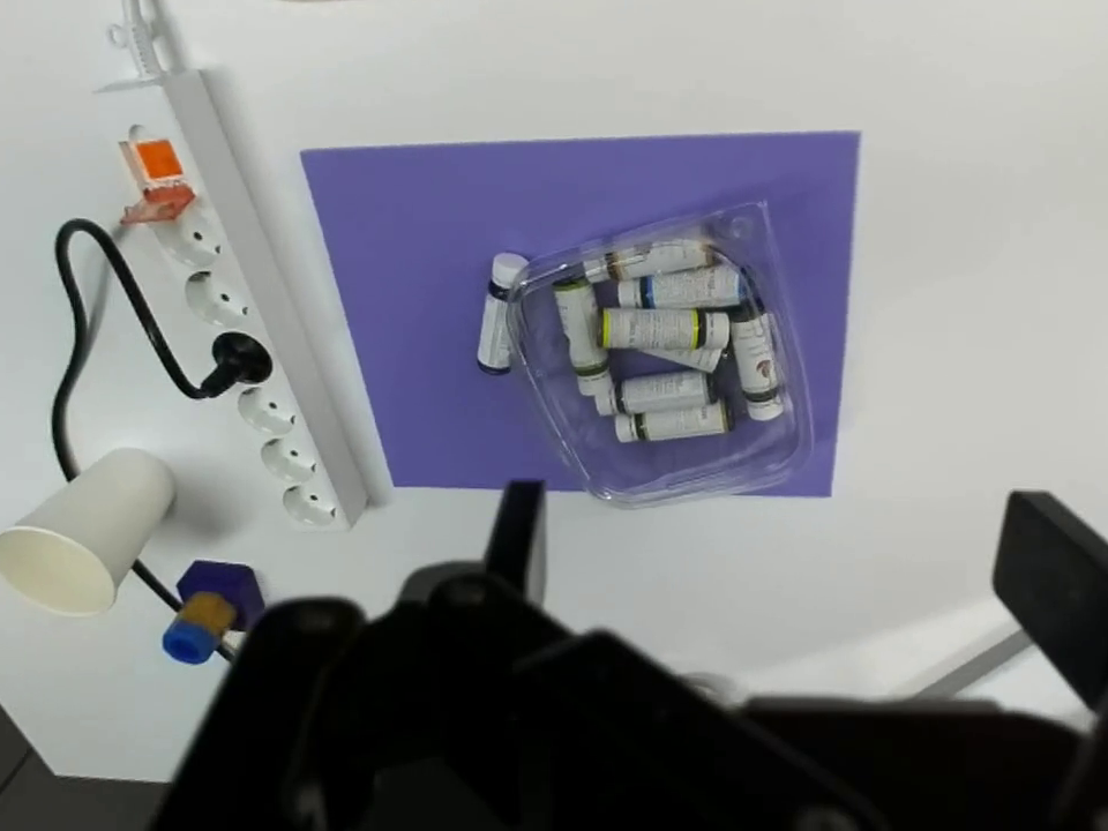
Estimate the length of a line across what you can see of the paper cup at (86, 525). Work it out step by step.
Actual span ~ 7.9 cm
Endpoints: (60, 490), (124, 575)
Span in the image = sqrt((124 - 60)**2 + (575 - 490)**2) = 106 px
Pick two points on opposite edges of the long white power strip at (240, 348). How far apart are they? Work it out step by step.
Actual span ~ 33.8 cm
Endpoints: (132, 79), (313, 529)
Span in the image = sqrt((313 - 132)**2 + (529 - 79)**2) = 485 px
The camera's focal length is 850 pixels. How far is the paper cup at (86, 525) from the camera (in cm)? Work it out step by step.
Depth = focal length * actual span / span in the image = 850 * 7.9 / 106 = 63.3 cm
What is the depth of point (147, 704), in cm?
87.7
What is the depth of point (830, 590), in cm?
68.3
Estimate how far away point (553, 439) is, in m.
0.607
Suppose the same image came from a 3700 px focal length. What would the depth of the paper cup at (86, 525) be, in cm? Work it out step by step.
Depth = focal length * actual span / span in the image = 3700 * 7.9 / 106 = 275.8 cm
